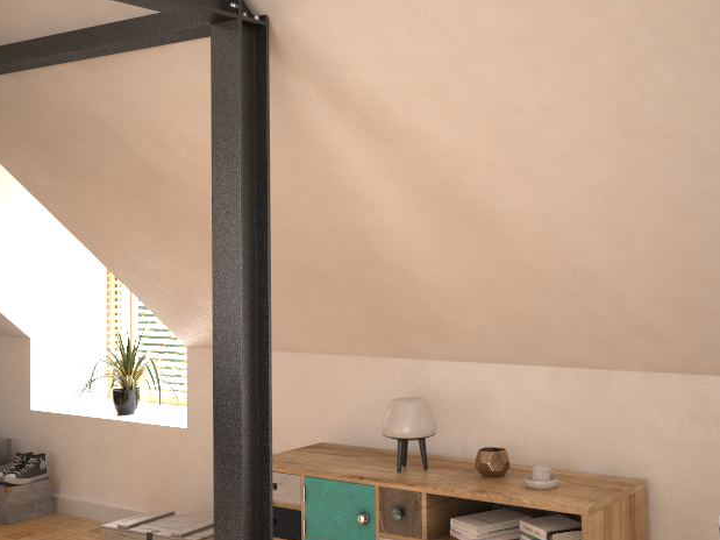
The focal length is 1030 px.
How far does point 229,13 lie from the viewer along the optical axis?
3291mm

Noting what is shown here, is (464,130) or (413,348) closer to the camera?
(464,130)

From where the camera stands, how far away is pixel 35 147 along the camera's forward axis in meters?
4.79

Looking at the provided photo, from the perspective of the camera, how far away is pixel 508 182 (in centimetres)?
363

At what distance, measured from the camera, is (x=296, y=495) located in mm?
4705

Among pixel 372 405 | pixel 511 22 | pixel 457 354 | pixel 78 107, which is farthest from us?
pixel 372 405

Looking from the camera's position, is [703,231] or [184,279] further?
[184,279]

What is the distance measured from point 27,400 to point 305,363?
241 cm

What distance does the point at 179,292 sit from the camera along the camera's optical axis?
5.45 meters

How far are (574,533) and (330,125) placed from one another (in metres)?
1.81

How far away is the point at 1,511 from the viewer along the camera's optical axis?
6.46m

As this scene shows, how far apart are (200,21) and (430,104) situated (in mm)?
800

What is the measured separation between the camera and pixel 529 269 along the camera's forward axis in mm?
4011

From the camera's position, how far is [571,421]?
450 centimetres

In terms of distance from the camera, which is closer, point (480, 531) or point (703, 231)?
point (703, 231)

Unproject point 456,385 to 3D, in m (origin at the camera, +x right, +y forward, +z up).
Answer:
(0.46, 4.87, -0.54)

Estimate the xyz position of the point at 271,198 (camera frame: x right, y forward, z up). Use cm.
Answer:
(-37, 435, 30)

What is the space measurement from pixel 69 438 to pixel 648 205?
175 inches

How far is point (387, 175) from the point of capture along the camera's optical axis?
3882 millimetres

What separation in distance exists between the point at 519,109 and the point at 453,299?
130 cm

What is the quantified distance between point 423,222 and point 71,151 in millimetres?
1702

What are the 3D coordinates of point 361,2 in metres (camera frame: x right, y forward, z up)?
(0.00, 3.20, 0.84)

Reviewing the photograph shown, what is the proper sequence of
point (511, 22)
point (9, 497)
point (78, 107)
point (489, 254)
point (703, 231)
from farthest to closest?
point (9, 497), point (78, 107), point (489, 254), point (703, 231), point (511, 22)
